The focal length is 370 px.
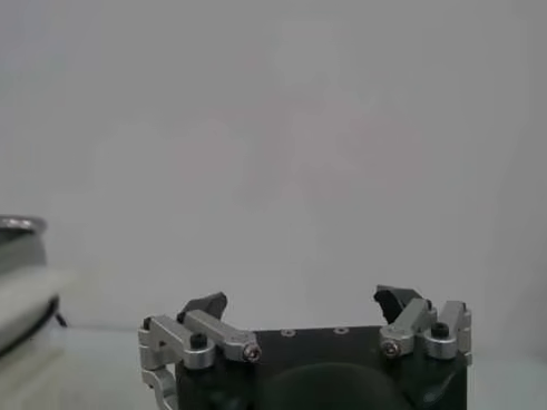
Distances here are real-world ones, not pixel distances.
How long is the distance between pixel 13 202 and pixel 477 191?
0.707m

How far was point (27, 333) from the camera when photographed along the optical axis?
0.944 feet

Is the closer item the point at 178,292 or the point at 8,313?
the point at 8,313

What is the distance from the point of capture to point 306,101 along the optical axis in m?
0.498

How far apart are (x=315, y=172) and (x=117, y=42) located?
0.343 meters

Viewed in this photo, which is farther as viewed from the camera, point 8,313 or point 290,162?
point 290,162

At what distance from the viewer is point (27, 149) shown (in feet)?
1.926

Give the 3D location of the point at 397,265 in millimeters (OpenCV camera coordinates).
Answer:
(175, 86, 513)

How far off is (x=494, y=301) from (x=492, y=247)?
7.8cm

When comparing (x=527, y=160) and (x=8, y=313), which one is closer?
(x=8, y=313)

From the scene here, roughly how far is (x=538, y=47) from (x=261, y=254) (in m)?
0.444

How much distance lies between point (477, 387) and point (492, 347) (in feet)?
0.360

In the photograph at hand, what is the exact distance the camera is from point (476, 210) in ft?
1.579

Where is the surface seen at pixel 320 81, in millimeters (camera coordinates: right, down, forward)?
(63, -164, 491)

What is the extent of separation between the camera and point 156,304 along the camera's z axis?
58.9 cm

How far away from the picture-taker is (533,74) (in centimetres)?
44.2

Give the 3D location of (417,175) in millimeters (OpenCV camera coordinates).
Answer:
(193, -39, 487)

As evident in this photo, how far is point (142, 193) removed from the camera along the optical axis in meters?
0.563

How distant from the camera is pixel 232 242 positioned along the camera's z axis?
0.550m

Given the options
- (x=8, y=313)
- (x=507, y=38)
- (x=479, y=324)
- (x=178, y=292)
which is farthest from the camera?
(x=178, y=292)

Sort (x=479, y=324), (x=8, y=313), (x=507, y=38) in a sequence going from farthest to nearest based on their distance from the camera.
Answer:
(x=479, y=324) → (x=507, y=38) → (x=8, y=313)

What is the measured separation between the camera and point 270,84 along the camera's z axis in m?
0.503

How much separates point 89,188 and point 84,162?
42mm
